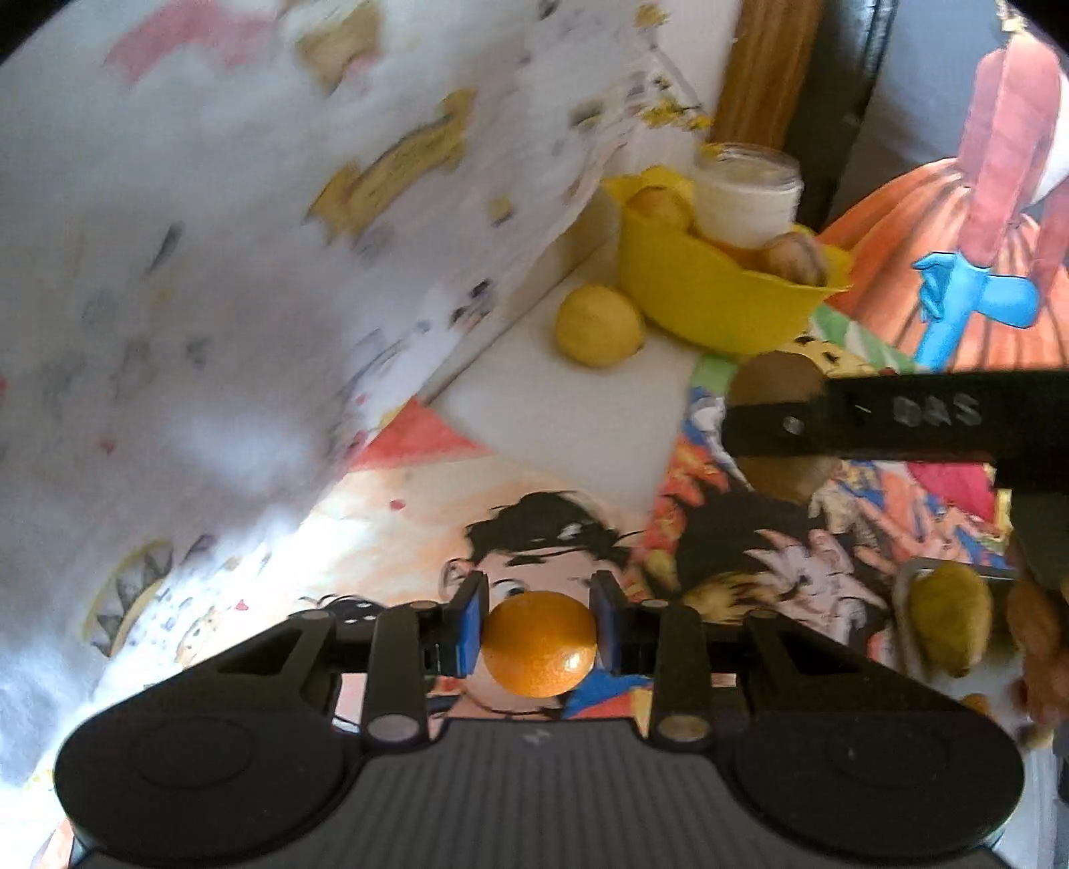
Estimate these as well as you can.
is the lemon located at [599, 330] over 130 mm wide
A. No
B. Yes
A

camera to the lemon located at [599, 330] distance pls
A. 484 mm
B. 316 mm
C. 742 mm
B

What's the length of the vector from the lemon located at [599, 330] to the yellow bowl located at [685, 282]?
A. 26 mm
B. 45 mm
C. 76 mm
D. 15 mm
C

